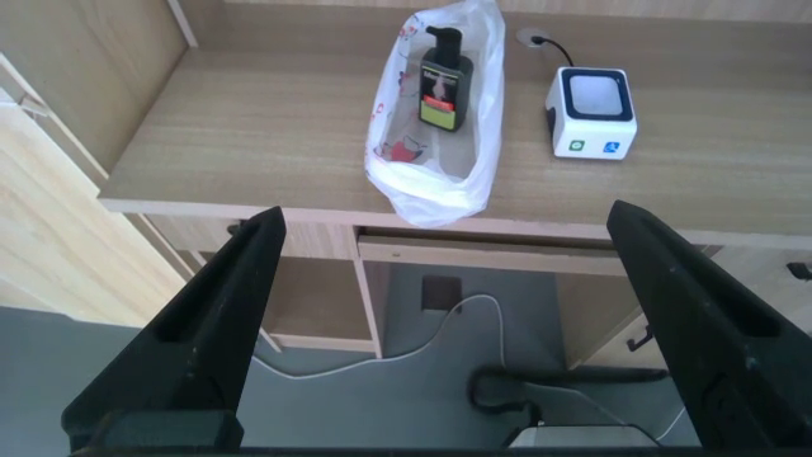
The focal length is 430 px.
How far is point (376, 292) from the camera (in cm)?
88.8
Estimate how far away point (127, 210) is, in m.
0.54
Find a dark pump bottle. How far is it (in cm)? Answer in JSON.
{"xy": [447, 67], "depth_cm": 51.8}
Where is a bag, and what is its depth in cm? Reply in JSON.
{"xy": [438, 179], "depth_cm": 44.3}
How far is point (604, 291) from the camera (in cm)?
90.7
